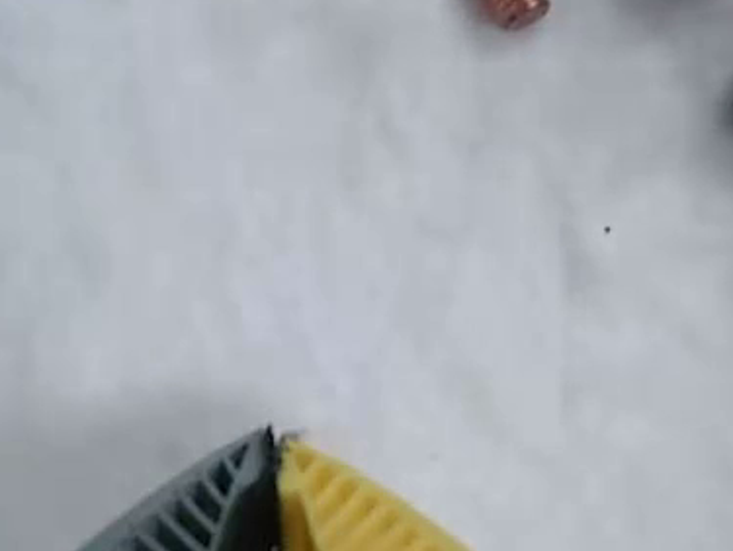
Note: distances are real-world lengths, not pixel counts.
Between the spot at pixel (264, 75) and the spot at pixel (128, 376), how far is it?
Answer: 5.7 cm.
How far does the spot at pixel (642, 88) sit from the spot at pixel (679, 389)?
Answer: 5.0 cm.
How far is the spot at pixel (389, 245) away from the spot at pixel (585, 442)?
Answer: 4.5 cm.
